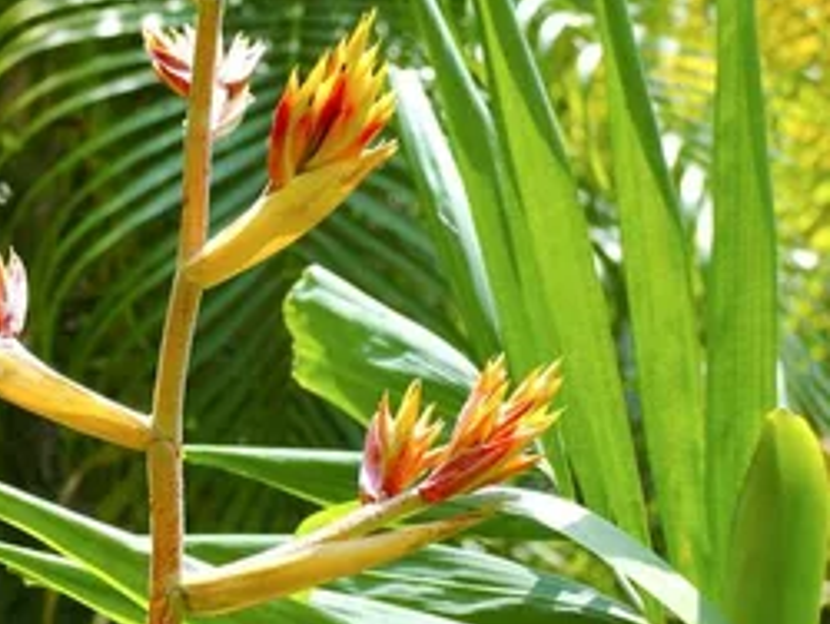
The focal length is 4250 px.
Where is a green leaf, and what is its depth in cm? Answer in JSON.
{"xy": [649, 237], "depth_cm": 225.5}
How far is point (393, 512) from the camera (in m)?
1.755
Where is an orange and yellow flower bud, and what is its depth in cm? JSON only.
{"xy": [310, 154], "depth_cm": 175.8}
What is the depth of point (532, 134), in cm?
228.0
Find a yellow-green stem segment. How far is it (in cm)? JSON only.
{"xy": [161, 555], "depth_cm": 177.4}
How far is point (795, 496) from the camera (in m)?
1.944
